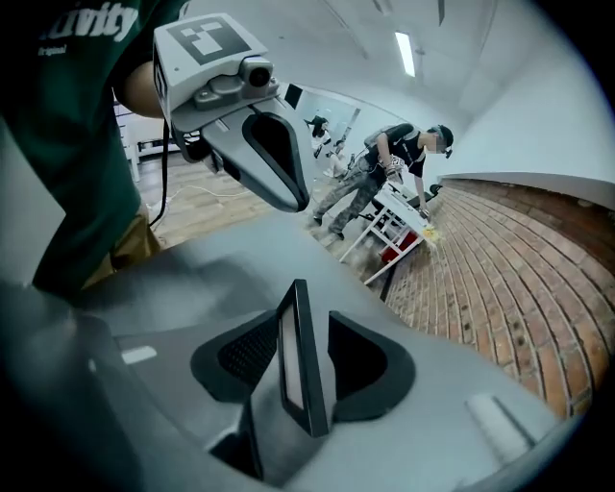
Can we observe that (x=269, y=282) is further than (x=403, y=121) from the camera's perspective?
No

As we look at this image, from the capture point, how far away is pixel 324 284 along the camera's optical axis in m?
0.31

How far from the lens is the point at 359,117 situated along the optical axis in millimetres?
2843

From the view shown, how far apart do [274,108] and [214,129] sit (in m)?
0.06

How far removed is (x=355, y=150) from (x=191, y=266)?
4086mm

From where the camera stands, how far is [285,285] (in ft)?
0.90

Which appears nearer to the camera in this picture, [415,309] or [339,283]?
[339,283]

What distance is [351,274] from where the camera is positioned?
0.36 m

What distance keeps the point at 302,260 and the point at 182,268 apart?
9.59 inches

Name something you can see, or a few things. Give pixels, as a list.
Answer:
- person (404, 158)
- white rack (394, 226)

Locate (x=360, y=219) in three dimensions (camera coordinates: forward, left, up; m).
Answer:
(2.343, -0.935, 0.387)

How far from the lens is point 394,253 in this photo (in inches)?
64.66

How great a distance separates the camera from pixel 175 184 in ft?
4.37

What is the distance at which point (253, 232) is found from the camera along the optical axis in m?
0.33

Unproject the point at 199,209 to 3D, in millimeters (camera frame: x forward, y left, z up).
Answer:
(1253, 1058, 326)

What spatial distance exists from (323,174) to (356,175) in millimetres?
2170

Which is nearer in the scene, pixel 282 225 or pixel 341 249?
pixel 282 225

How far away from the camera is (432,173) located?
231.3 centimetres
